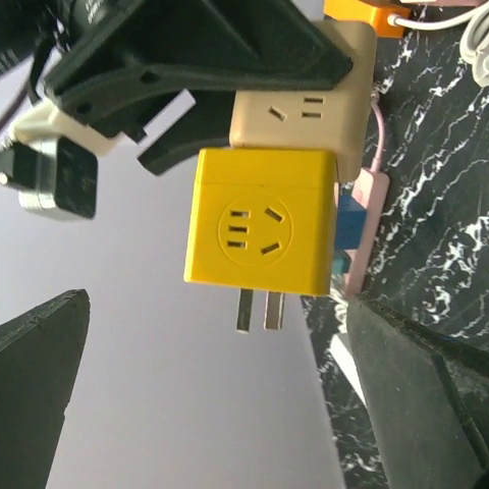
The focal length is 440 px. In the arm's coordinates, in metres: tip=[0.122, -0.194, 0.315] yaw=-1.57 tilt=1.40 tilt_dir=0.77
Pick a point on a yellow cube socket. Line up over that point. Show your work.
Yellow cube socket: pixel (262, 223)
Where the gripper would land: right of the image
Error right in the image: about -0.027 m
Error up in the image: about 0.025 m
Image right, in the arm's axes = (cos(yaw), sin(yaw)) = (cos(-1.57), sin(-1.57)) = (0.001, -1.000)
Image up, in the arm's axes = (-sin(yaw), cos(yaw)) = (1.000, 0.001)
Move = error right * image right + error up * image up = -0.027 * (0.001, -1.000) + 0.025 * (1.000, 0.001) = (0.025, 0.027) m
New position = tip + move = (0.122, -0.194) + (0.025, 0.027) = (0.147, -0.167) m
Distance to move = sqrt(0.025^2 + 0.027^2) = 0.037 m
Lined up before moving (within 0.02 m)? 0.037 >= 0.02, so no
